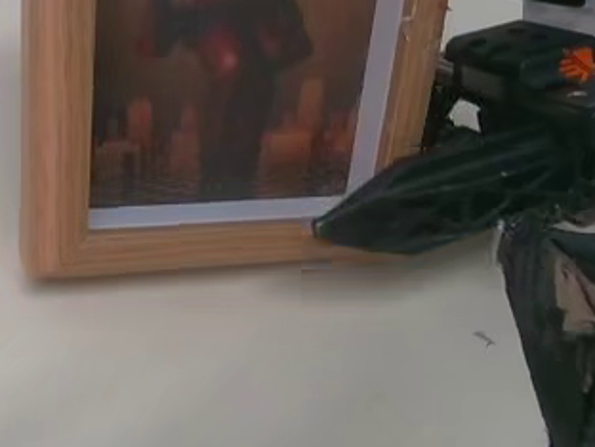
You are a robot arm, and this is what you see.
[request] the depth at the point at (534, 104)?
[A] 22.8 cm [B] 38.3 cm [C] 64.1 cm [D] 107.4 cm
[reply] [A] 22.8 cm
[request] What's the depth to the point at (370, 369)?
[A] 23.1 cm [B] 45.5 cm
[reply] [A] 23.1 cm
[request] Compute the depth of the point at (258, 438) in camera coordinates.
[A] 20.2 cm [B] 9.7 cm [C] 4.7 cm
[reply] [A] 20.2 cm
